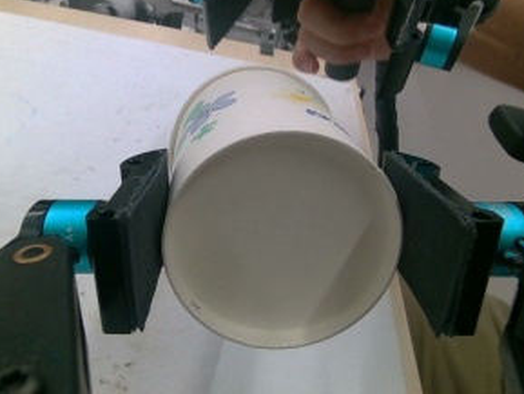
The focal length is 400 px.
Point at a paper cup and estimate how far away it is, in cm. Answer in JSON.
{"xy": [280, 238], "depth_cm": 8.4}
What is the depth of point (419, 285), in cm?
8.2
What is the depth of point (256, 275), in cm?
8.7
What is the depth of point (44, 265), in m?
0.063
